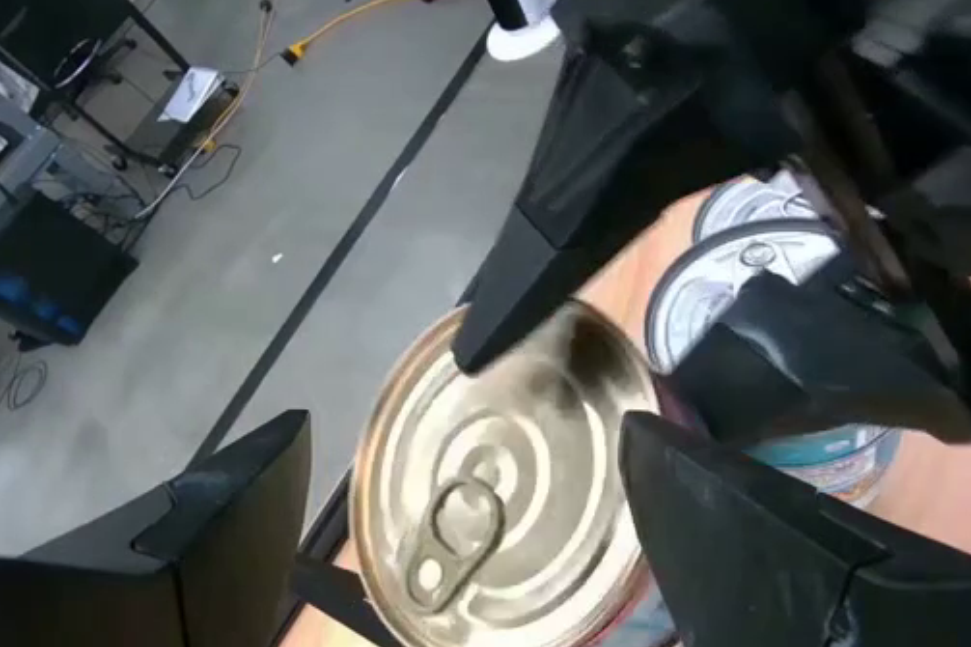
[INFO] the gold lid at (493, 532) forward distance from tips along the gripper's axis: 24mm
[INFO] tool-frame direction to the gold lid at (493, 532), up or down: down
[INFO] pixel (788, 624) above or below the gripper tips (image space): below
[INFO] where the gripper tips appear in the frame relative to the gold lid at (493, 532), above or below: above
